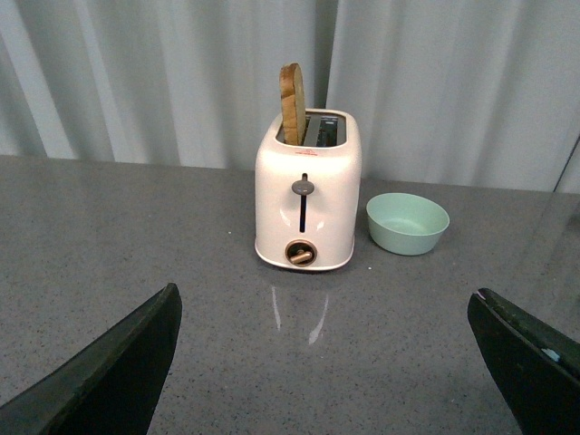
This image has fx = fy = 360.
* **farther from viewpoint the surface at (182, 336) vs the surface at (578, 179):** the surface at (578, 179)
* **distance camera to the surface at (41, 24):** 25.3 inches
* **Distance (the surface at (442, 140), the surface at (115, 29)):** 24.7 inches
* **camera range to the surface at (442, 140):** 26.9 inches
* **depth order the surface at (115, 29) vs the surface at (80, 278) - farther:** the surface at (115, 29)
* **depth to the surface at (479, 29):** 22.7 inches
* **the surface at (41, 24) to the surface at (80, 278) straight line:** 19.5 inches
